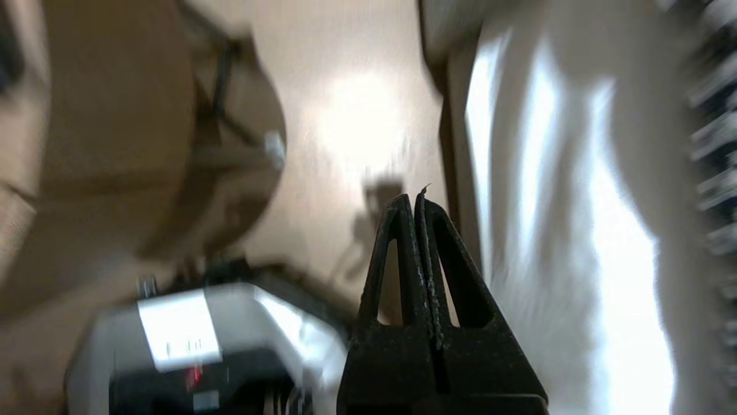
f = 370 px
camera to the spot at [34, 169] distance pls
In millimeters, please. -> Looks like 188 mm.
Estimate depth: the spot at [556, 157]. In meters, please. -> About 0.27 m.
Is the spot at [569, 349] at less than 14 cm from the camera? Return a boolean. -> False
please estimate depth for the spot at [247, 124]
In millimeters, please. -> About 800 mm from the camera.
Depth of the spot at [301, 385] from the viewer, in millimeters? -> Approximately 549 mm.
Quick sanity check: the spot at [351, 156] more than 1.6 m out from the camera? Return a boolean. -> False
